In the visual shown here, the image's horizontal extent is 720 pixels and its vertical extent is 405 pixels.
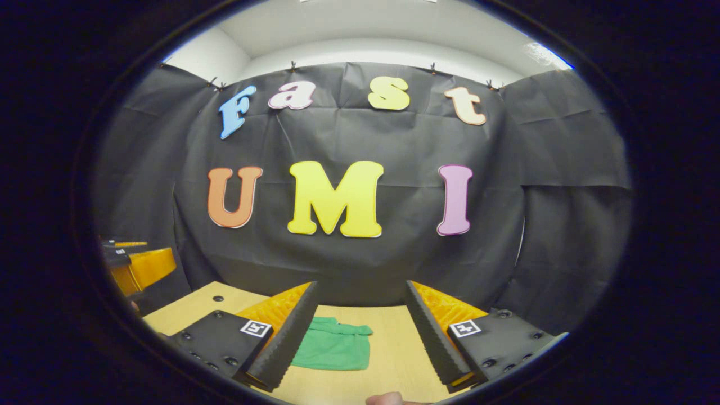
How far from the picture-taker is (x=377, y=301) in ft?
2.11

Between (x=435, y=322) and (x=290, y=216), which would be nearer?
(x=435, y=322)

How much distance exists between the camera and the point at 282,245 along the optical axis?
0.63m

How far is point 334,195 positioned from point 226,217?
490 mm

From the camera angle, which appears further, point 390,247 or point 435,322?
point 390,247

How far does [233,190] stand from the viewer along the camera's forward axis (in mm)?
611

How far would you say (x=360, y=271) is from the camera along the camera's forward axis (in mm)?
633

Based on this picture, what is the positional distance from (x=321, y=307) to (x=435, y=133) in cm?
95.3

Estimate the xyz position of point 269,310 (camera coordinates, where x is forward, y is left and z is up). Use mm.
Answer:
(82, 56, -71)

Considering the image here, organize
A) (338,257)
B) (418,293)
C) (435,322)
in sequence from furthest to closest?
1. (338,257)
2. (418,293)
3. (435,322)

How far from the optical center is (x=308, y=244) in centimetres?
63.2

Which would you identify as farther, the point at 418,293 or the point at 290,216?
the point at 290,216

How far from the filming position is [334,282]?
0.63 meters

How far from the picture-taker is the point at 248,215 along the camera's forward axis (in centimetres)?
62.4

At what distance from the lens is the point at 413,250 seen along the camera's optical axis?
2.082 ft

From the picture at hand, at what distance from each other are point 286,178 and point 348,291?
55.6 centimetres

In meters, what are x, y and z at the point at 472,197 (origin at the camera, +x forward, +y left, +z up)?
(0.634, -0.457, 0.043)

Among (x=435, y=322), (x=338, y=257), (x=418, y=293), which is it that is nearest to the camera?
(x=435, y=322)

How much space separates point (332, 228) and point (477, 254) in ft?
2.03

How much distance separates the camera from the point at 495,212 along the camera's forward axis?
0.63 metres

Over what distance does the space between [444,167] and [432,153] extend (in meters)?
0.08

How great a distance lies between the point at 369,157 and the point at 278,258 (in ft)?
1.85

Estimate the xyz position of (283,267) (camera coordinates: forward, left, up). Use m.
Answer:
(0.626, 0.306, -0.270)
